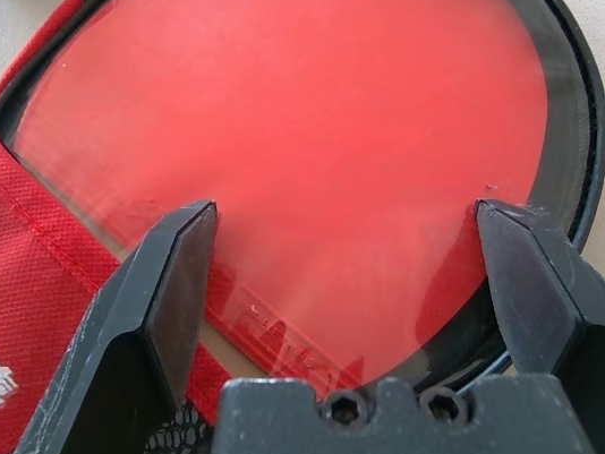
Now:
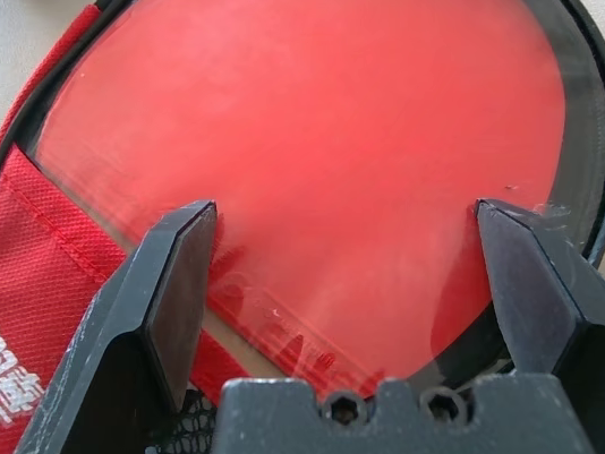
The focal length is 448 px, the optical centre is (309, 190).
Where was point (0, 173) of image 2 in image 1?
out of view
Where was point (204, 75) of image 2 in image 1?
[187, 67]
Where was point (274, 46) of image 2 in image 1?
[258, 40]
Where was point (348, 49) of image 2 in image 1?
[333, 44]
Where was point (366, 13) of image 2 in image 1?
[352, 8]
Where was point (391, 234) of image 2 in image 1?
[370, 232]
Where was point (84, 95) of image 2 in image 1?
[63, 85]
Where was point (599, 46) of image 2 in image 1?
[583, 49]
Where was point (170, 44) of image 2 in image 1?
[153, 35]
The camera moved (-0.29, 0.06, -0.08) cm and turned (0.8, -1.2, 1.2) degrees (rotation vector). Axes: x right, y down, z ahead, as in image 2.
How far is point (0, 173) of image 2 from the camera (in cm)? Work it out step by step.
Match in image 1: out of view, so can't triangulate
Depth ≈ 13.0 cm
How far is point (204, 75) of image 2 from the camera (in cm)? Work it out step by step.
Match in image 1: (187, 67)
Lens distortion: small
With the camera's turn undone = (187, 67) rotated by (-0.8, 1.2, -1.2) degrees = (195, 77)
Disparity in x = 195 - 204 = -9 px, too small to triangulate
Depth ≈ 14.2 cm
